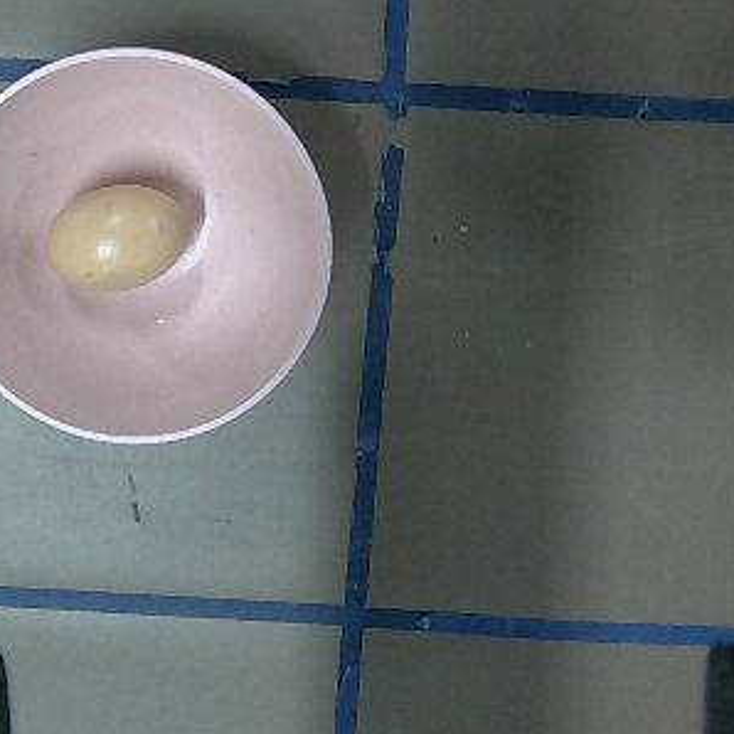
Ignore everything else; how wide is the tan egg (cm)? Roughly is fine. Answer in JSON.
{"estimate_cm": 6}

